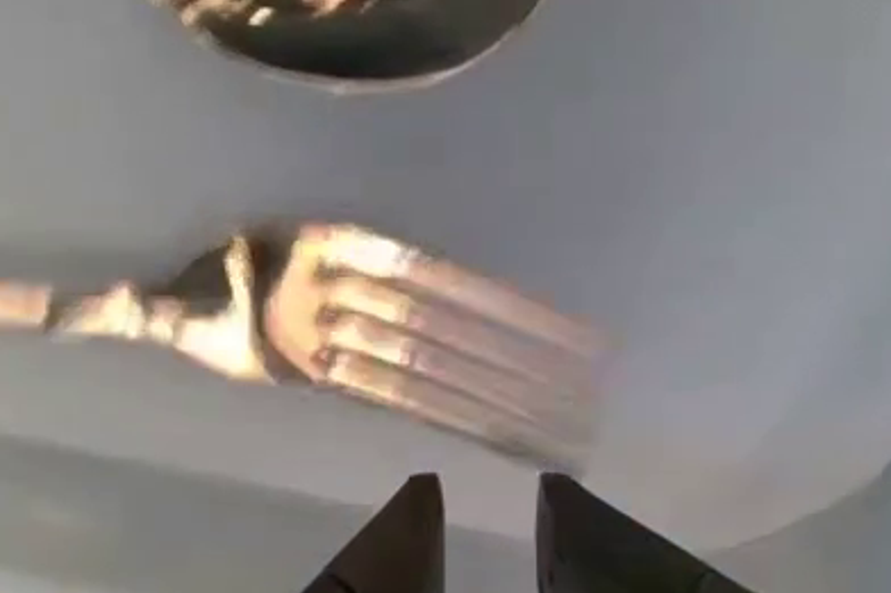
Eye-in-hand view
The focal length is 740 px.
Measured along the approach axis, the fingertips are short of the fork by 2.0 cm.
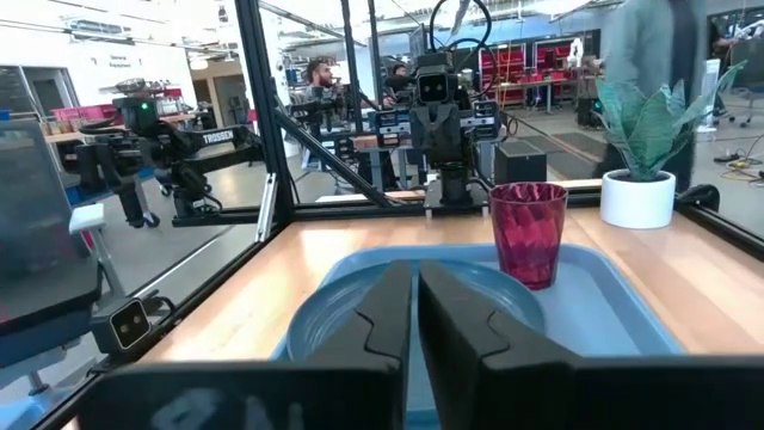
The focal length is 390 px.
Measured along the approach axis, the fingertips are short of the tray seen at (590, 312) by 24.7 cm.
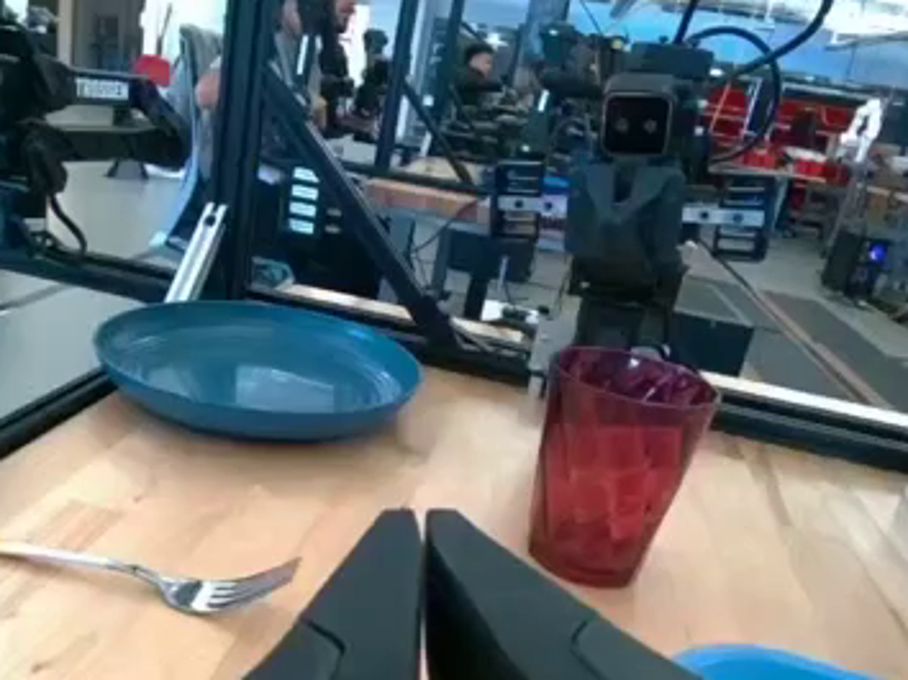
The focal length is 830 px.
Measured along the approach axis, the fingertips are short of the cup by 30.1 cm.
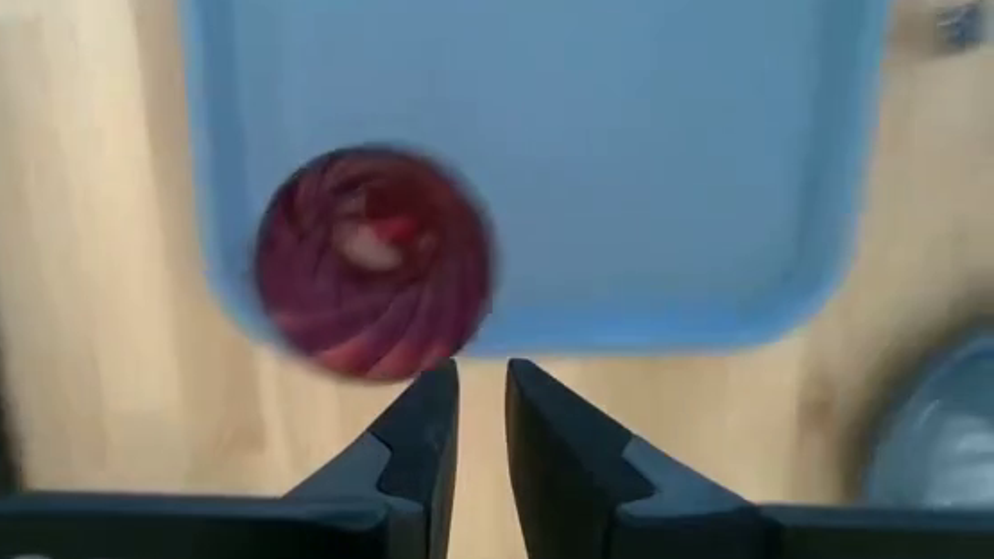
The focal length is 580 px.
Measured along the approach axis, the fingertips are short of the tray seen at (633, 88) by 23.2 cm.
